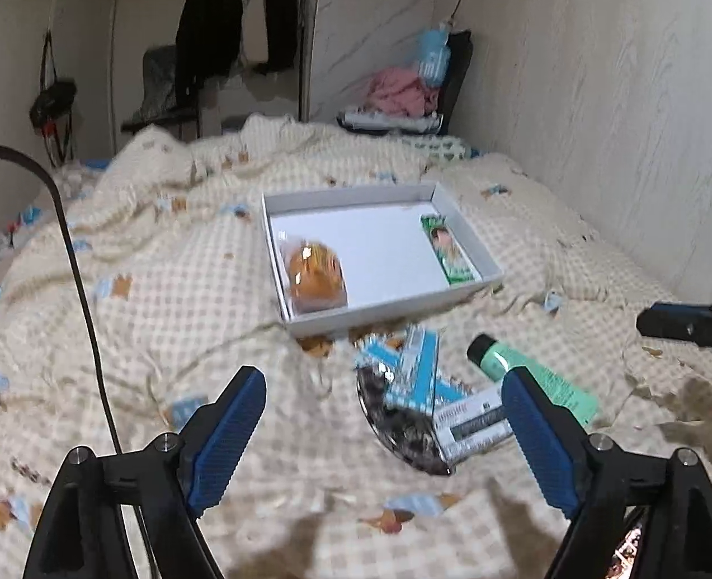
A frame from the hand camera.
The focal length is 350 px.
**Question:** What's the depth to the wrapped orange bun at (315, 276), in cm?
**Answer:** around 35.2cm

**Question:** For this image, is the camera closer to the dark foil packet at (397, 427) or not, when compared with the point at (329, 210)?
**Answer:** yes

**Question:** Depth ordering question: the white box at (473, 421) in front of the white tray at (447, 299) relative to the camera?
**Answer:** yes

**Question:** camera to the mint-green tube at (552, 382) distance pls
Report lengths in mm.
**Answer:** around 284mm

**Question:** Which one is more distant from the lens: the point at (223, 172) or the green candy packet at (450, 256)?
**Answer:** the point at (223, 172)

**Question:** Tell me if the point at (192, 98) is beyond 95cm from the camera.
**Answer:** yes

